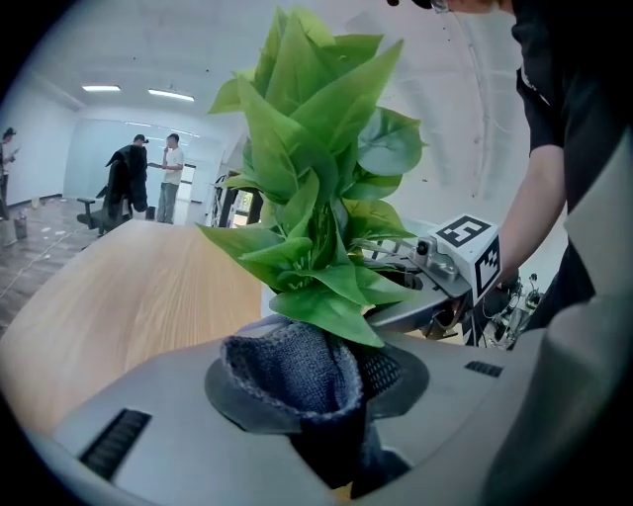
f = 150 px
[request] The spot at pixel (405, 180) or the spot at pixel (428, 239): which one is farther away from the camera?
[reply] The spot at pixel (405, 180).
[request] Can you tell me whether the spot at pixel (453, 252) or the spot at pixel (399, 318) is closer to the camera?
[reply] The spot at pixel (399, 318).
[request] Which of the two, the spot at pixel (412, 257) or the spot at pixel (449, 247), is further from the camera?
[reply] The spot at pixel (412, 257).
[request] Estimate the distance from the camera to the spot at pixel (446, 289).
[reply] 14.0 centimeters.
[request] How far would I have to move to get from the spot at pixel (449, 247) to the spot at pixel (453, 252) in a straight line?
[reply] 0.9 centimeters.
